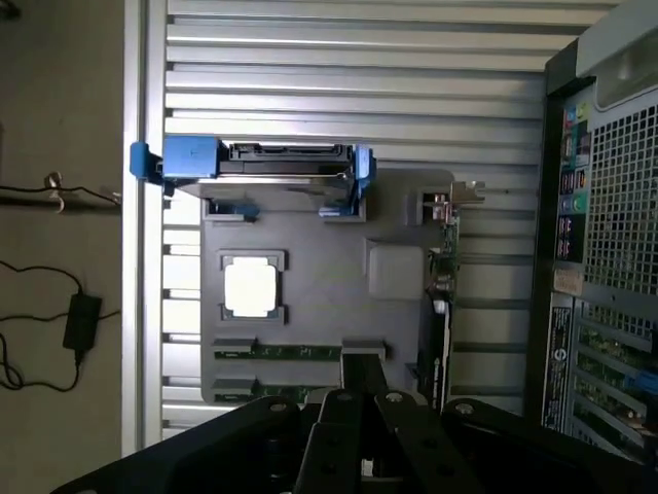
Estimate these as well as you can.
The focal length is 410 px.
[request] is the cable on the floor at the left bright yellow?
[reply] no, it's black
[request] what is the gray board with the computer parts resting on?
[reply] the gray board is on the ribbed metal table.
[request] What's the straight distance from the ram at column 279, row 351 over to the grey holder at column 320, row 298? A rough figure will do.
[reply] 6 cm.
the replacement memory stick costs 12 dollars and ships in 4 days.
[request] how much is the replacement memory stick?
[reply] the replacement memory stick costs 12 dollars.
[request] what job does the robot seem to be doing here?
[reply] assembling or disassembling computer parts
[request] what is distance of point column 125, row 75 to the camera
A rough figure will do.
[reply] 35 cm.
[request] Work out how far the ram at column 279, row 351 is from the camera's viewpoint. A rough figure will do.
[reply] 34 cm.
